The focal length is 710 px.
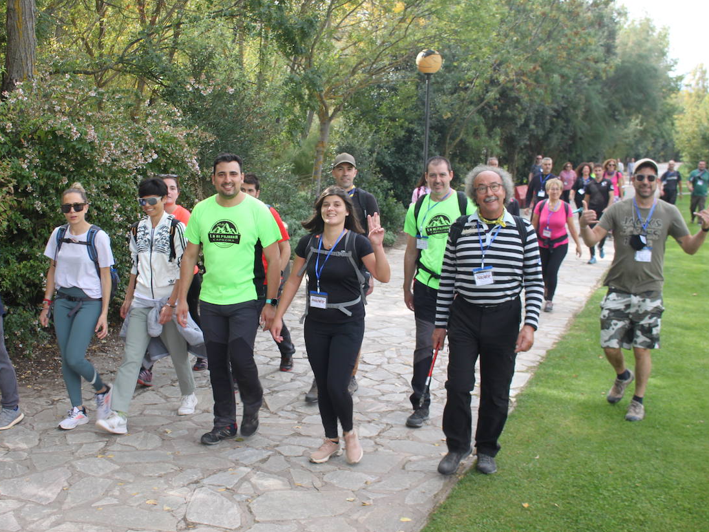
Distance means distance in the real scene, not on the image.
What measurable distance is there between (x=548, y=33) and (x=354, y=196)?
19.6m

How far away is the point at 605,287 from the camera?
1274cm

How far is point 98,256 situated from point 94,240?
138 mm

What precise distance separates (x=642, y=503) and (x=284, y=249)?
2.96 metres

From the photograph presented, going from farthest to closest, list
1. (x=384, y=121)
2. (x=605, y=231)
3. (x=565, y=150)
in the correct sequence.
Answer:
(x=565, y=150), (x=384, y=121), (x=605, y=231)

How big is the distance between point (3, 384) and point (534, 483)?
159 inches

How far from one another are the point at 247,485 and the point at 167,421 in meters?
1.42

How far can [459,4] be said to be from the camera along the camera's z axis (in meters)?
16.7

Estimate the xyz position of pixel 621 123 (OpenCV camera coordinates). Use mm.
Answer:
(12765, -6814, 34503)

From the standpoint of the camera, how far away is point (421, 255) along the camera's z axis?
5.83 meters

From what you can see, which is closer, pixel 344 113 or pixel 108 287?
pixel 108 287

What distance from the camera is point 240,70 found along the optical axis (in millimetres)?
12023

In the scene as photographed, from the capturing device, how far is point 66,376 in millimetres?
5491

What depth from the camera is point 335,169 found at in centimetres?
679

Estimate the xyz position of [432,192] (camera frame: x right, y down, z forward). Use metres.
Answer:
(0.64, -0.60, 5.88)

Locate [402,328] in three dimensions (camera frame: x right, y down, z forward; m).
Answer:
(0.63, 0.82, 9.41)

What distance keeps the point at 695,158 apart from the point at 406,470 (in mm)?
45269

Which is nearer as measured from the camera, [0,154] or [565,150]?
[0,154]

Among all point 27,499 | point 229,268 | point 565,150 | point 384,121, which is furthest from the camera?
point 565,150

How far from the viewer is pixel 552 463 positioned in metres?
5.10

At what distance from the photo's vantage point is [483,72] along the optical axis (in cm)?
2162

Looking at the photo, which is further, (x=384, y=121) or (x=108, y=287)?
(x=384, y=121)

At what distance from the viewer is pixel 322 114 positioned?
18.1m
